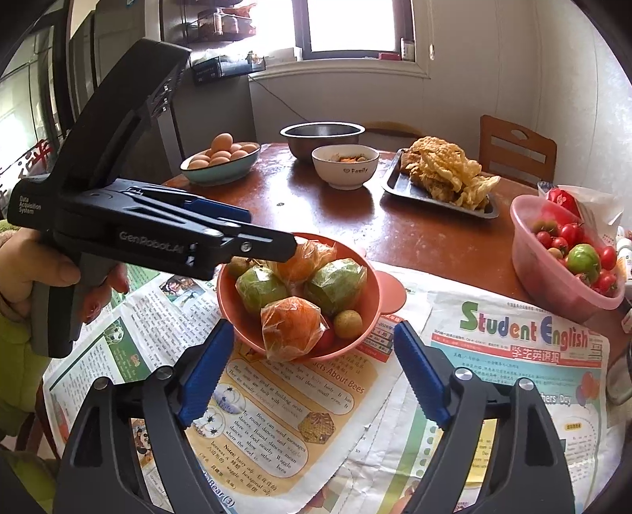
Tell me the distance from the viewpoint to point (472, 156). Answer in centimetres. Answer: Roughly 95.9 centimetres
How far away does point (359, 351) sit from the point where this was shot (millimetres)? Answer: Roughly 183 millimetres
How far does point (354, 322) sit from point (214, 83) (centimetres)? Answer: Roughly 111.3 centimetres
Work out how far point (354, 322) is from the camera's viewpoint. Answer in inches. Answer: Roughly 6.8 inches
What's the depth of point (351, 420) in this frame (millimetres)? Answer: Roughly 140 millimetres
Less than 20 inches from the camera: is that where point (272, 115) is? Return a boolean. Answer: False
